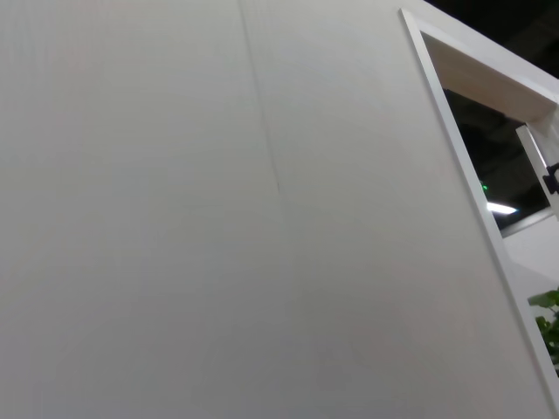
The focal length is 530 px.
<question>distance camera the spot at (497, 173)
A: 873.6 cm
B: 497.7 cm</question>
<answer>B: 497.7 cm</answer>
<question>For the white wall panel at (218, 219) and the spot at (278, 58), which is farther from the camera?
A: the white wall panel at (218, 219)
B: the spot at (278, 58)</question>
<answer>B: the spot at (278, 58)</answer>
<question>Compare the depth of the spot at (214, 331) and the spot at (352, 43). Which is farther?
A: the spot at (214, 331)
B: the spot at (352, 43)</question>
<answer>B: the spot at (352, 43)</answer>
<question>Kindly provide the distance between the spot at (497, 173) and the white wall panel at (218, 219).
A: 241.9 cm
B: 967.5 cm
C: 1934.9 cm
D: 483.7 cm</question>
<answer>D: 483.7 cm</answer>
<question>Which is nearer to the camera, would you say: the spot at (472, 238) or the spot at (176, 263)?
A: the spot at (472, 238)
B: the spot at (176, 263)</question>
<answer>B: the spot at (176, 263)</answer>
<question>Has the spot at (336, 72) got more than 180 cm of space between it and the camera?
A: No
B: Yes</question>
<answer>A: No</answer>
